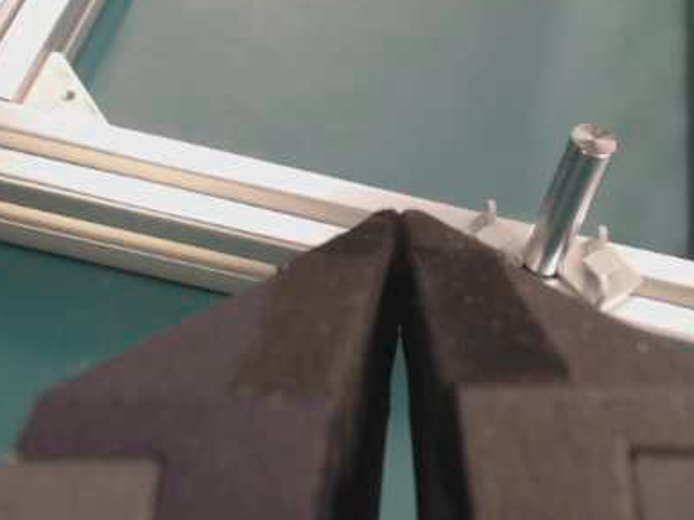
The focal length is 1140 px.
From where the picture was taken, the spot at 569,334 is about 0.10 metres away.
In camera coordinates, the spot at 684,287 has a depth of 0.34 metres.
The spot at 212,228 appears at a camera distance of 0.33 metres.
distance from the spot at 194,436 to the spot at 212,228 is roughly 0.25 metres
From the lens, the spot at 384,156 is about 0.39 metres away.
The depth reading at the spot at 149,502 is 0.07 metres.
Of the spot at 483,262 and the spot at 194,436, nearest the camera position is the spot at 194,436.
